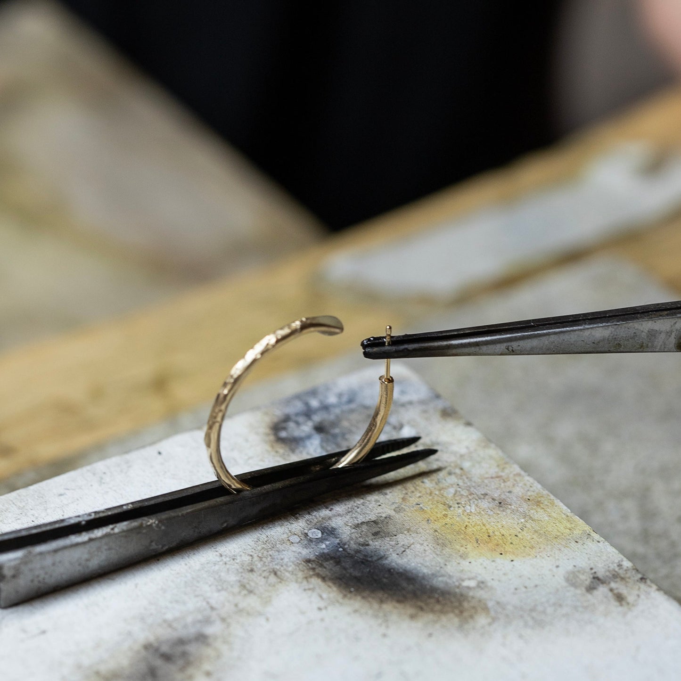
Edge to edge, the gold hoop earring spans 2.3 cm.
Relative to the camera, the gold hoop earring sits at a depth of 14.7 cm.
